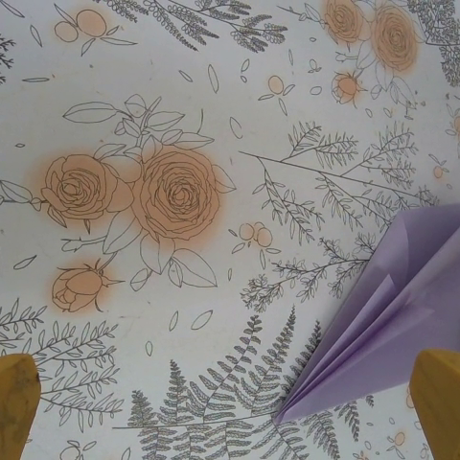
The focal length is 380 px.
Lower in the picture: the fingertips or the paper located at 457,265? the fingertips
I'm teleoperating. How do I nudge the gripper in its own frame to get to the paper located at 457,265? 15.7 centimetres right; 5.6 centimetres down; 14.7 centimetres forward
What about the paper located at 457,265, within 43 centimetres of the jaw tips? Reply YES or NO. YES
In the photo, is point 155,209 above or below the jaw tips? above
